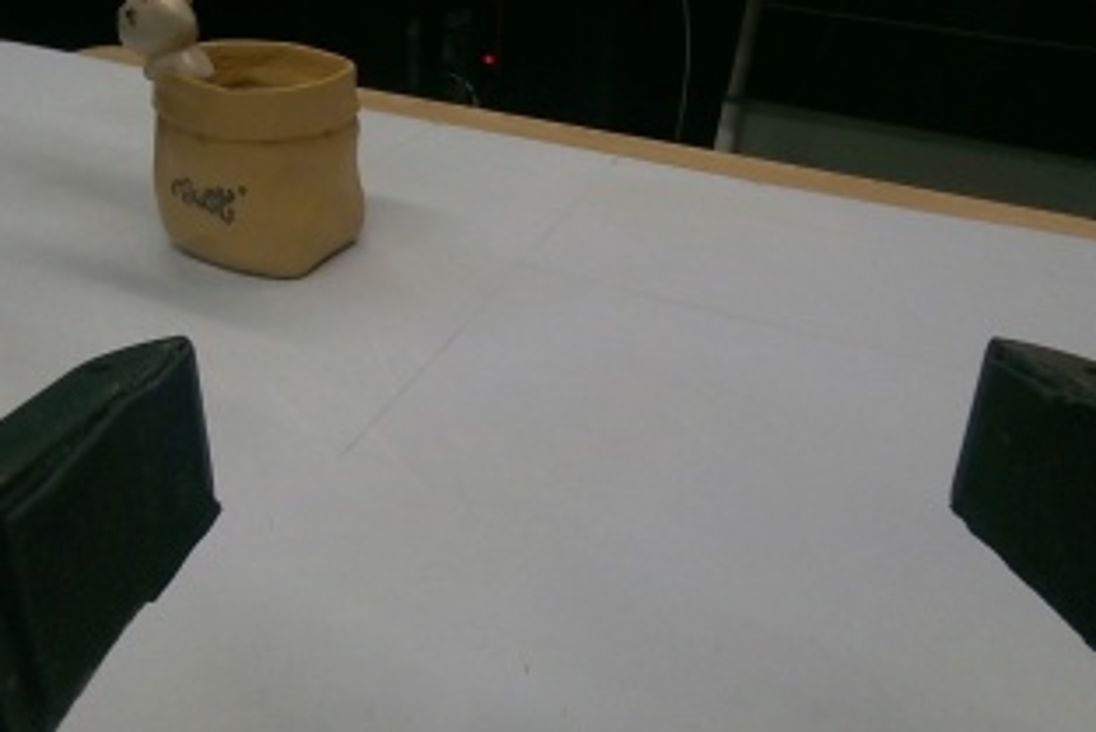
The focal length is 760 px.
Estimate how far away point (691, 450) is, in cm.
23.3
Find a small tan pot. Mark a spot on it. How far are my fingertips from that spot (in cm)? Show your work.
Where the fingertips would meet: at (576, 387), depth ≈ 11.2 cm
Small tan pot: at (257, 183), depth ≈ 28.4 cm
Forward = object depth - fingertip depth = 28.4 - 11.2 = 17.2 cm
Right of the fingertips ≈ -10.6 cm
Down from the fingertips ≈ -6.6 cm
Distance = √(forward² + right² + down²) = √(17.2² + (-10.6)² + (-6.6)²) = 21.3 cm
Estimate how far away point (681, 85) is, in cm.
166.8
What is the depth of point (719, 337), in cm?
28.6
